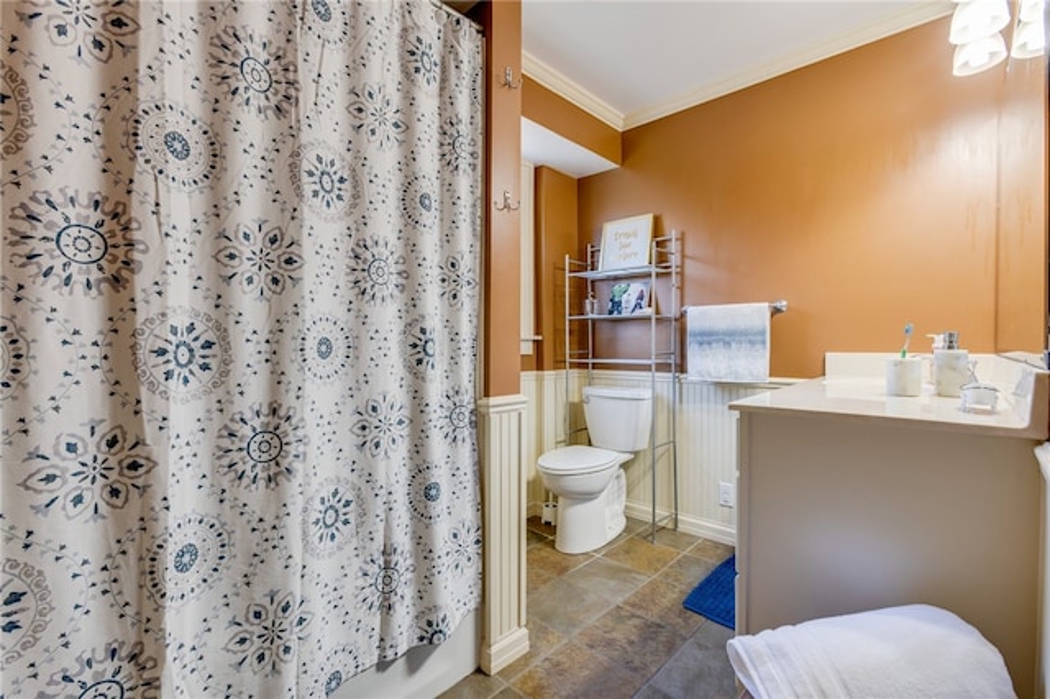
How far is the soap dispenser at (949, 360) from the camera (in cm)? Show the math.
Opposite edges: (950, 331), (952, 397)
Actual span ~ 18.6 cm
Span in pixels = sqrt((952 - 950)**2 + (397 - 331)**2) = 66 px
Focal length ~ 440 px
Depth = focal length * actual span / span in pixels = 440 * 18.6 / 66 = 124.0 cm
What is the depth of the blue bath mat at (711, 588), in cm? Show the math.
Opposite edges: (732, 554), (732, 630)
Actual span ~ 31.5 cm
Span in pixels = 630 - 554 = 76 px
Depth = focal length * actual span / span in pixels = 440 * 31.5 / 76 = 182.4 cm
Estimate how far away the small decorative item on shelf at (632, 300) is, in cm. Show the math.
Opposite edges: (609, 298), (651, 298)
Actual span ~ 25.7 cm
Span in pixels = 651 - 609 = 42 px
Depth = focal length * actual span / span in pixels = 440 * 25.7 / 42 = 269.2 cm
